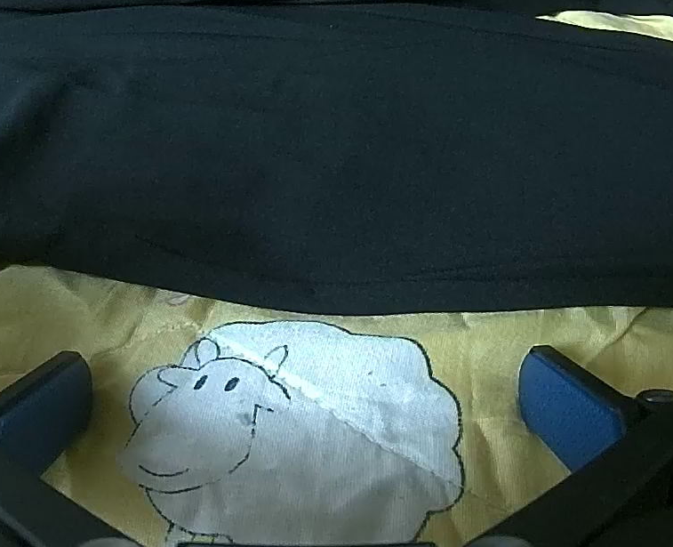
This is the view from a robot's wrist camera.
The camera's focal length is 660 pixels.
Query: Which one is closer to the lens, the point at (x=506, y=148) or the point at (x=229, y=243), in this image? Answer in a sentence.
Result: That's the point at (x=229, y=243).
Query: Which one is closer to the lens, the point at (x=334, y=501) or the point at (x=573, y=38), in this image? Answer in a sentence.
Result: That's the point at (x=334, y=501).
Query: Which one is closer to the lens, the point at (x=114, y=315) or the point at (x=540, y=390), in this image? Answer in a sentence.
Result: That's the point at (x=540, y=390).
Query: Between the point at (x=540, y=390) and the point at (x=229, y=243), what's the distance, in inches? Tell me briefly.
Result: Close to 3.6 inches.
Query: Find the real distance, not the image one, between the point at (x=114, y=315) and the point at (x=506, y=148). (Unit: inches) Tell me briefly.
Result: Just about 5.1 inches.
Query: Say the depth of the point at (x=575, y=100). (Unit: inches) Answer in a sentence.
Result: The point at (x=575, y=100) sits about 9.1 inches away.
